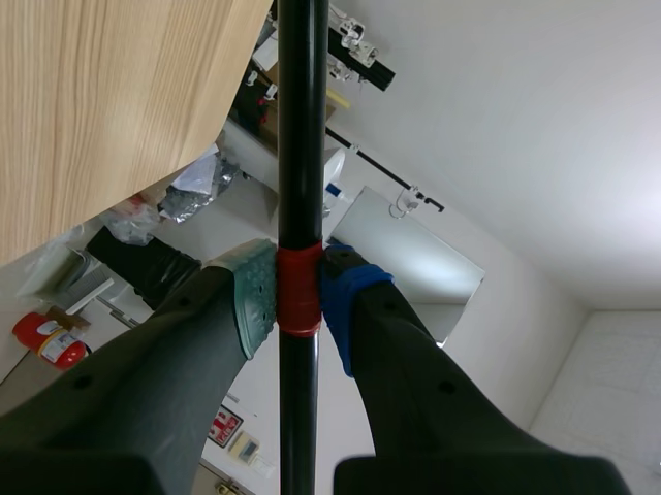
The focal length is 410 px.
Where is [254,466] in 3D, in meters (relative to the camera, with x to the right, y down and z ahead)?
(-0.475, 1.279, 2.310)

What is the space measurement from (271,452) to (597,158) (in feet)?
7.26

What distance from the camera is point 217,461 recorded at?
2.30 m

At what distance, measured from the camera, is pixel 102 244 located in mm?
2012

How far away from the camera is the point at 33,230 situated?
11.86 inches

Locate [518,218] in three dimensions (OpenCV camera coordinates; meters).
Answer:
(1.001, -0.150, 2.215)

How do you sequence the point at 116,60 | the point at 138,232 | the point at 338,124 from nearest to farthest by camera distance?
1. the point at 116,60
2. the point at 138,232
3. the point at 338,124

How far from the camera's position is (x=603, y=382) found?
2.17 metres

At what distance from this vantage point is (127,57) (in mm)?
272

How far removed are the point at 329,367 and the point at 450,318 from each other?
813mm

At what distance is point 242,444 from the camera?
2315 millimetres

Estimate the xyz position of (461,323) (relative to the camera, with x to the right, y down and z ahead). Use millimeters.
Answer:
(776, 489, 2524)

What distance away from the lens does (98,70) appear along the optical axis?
10.11 inches

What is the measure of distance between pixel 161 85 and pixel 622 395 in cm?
247.7

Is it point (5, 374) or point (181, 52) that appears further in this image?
point (5, 374)

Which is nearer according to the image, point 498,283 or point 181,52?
point 181,52

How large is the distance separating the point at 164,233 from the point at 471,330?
1943 millimetres

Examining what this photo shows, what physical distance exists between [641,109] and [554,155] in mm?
400

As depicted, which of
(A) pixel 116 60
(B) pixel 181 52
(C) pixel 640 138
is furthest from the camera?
(C) pixel 640 138

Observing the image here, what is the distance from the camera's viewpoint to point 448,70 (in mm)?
1617

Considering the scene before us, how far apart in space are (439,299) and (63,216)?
2.40 m

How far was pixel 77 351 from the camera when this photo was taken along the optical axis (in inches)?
77.68

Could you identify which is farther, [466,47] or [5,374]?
[5,374]
